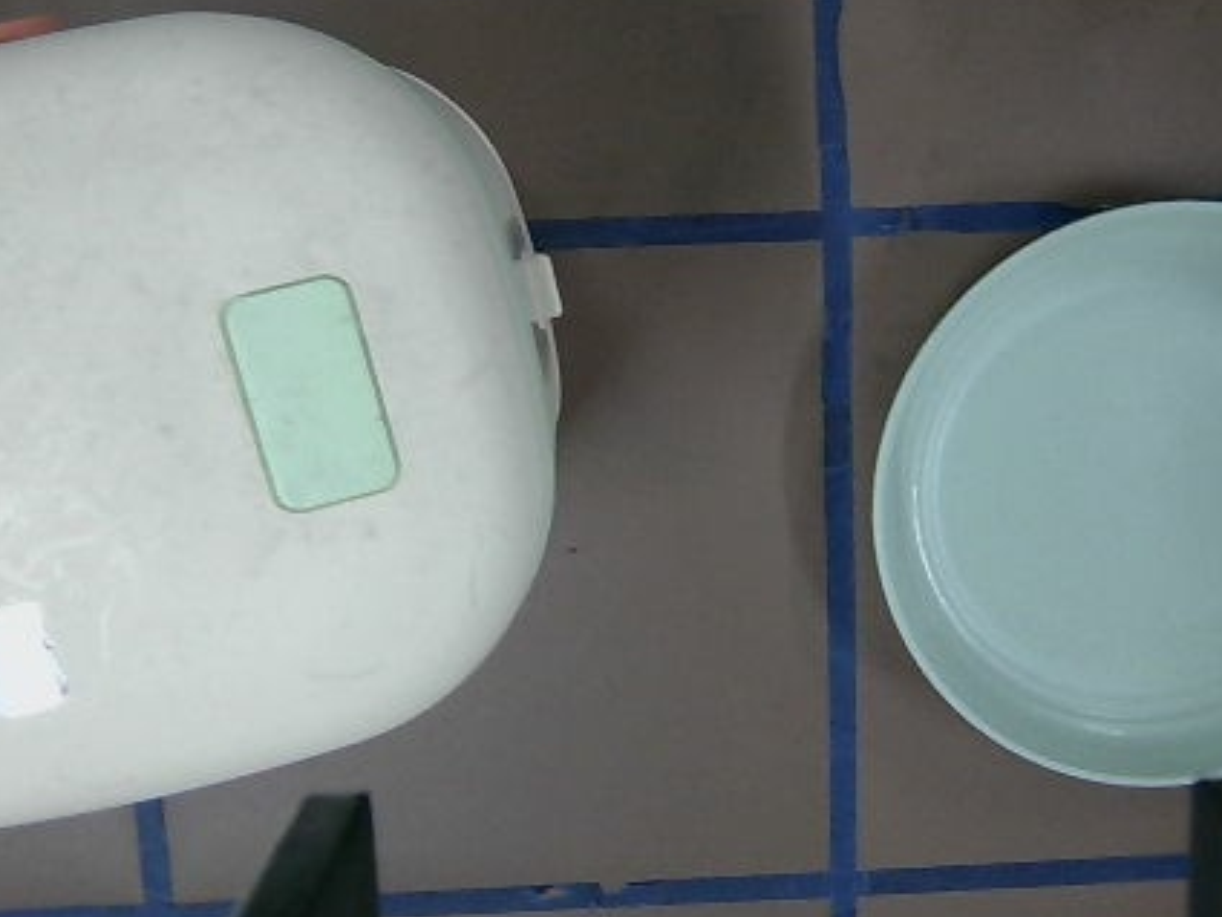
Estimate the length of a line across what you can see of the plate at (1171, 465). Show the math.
True size ≈ 20.3 cm
Opposite edges: (1168, 203), (1168, 782)
Size in the image = 782 - 203 = 579 px
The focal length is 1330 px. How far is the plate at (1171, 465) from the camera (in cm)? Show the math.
Distance = focal length * true size / size in the image = 1330 * 20.3 / 579 = 46.6 cm
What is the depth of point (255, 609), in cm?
26.9
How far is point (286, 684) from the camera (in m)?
0.27
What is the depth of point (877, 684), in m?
0.48
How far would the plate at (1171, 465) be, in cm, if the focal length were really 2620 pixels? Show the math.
Distance = focal length * true size / size in the image = 2620 * 20.3 / 579 = 91.9 cm
